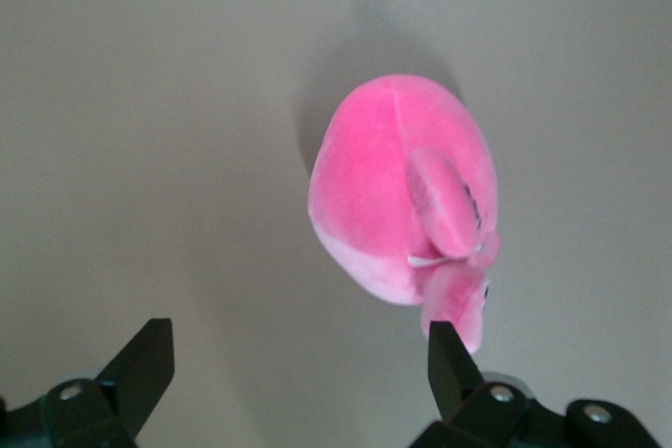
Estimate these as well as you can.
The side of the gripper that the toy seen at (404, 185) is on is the right.
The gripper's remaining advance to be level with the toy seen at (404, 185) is 9.5 cm.
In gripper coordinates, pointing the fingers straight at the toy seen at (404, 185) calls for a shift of 5.4 cm to the right and 5.3 cm up.
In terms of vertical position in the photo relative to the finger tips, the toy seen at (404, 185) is further up.
